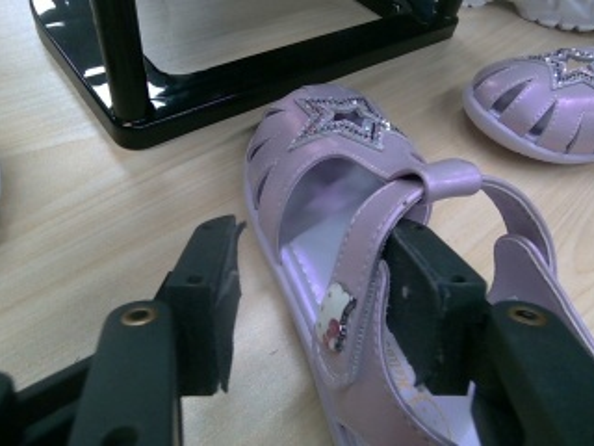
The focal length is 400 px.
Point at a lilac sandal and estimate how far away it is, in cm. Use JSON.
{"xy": [565, 104], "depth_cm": 19.7}
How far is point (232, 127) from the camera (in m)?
0.213
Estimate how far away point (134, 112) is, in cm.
18.4
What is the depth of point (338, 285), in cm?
9.2
